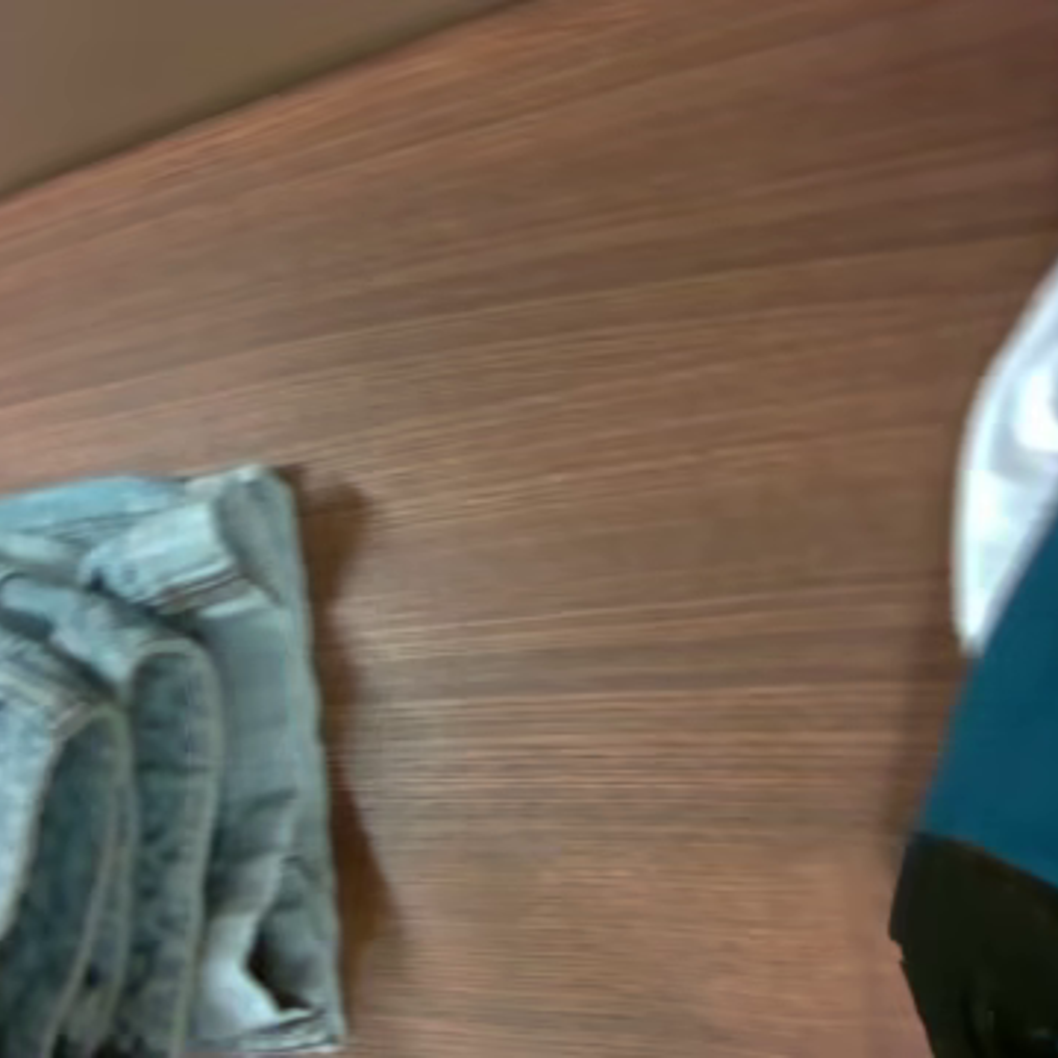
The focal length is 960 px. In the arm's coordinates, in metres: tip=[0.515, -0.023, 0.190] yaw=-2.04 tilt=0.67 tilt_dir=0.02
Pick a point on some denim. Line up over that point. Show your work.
Denim: at (27, 677)
Going straight down, the gripper lands at: (697, 743)
Offset right in the image ≈ -0.192 m
Offset up in the image ≈ 0.017 m
Image right, in the arm's axes = (cos(yaw), sin(yaw)) = (cos(-2.04), sin(-2.04)) = (-0.452, -0.892)
Image up, in the arm's axes = (-sin(yaw), cos(yaw)) = (0.892, -0.452)
Move = offset right × image right + offset up × image up = -0.192 × (-0.452, -0.892) + 0.017 × (0.892, -0.452) = (0.102, 0.164) m
Goal = tip + move = (0.515, -0.023) + (0.102, 0.164) = (0.617, 0.141) m
Length of the move = √(0.102² + 0.164²) = 0.193 m
Lined up before moving (within 0.02 m)? 0.193 ≥ 0.02, so no
